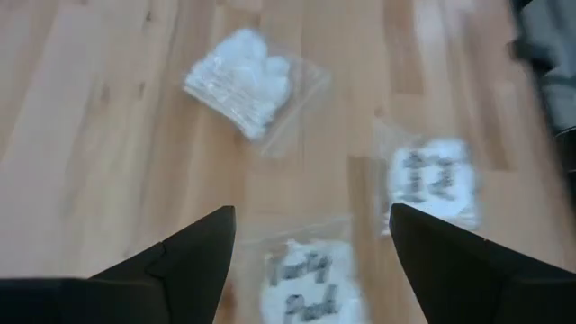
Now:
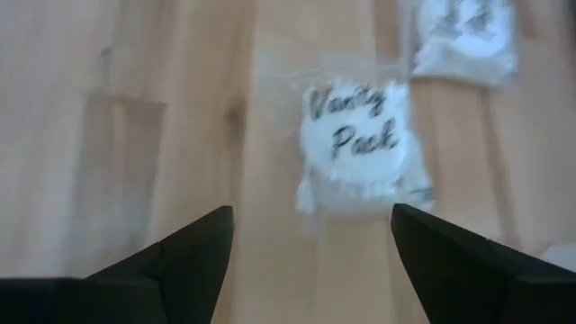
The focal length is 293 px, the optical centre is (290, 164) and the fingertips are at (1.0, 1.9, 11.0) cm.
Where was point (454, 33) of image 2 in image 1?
[419, 199]
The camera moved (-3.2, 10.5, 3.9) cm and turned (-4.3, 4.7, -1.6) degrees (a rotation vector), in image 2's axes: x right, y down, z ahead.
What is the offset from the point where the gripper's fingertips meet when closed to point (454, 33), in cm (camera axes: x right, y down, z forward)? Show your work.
Match in image 1: (419, 199)
Lens distortion: small
With the camera's turn undone = (419, 199) rotated by (4.3, -4.7, 1.6) degrees = (390, 179)
Shift in y = 179 - 33 = 146 px
Pixels from centre = 179 - 164 = 15 px
Depth = (focal length * move down - pixels from centre * move ahead) / shift = (293 * 10.5 - 15 * 3.9) / 146 = (3076.5 - 58.5) / 146 = 3018 / 146 = 20.7 cm
Right of the camera: about 11.8 cm
Down from the camera: about -9.4 cm
From the fingertips = (right, down, depth) - fingertips = (11.8, -9.4, 20.7) - (1.0, 1.9, 11.0) = (10.8, -11.3, 9.7) cm
Is that point where the fingertips would close? no
